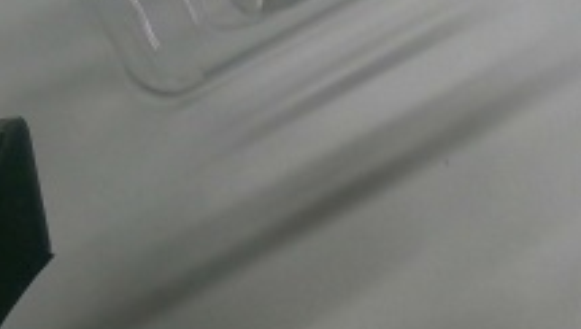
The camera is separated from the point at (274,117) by 0.124 m.
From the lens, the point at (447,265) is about 0.126 m away.
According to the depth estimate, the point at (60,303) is 0.116 m from the camera.
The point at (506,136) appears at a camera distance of 0.130 m.
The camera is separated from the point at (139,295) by 0.118 m.
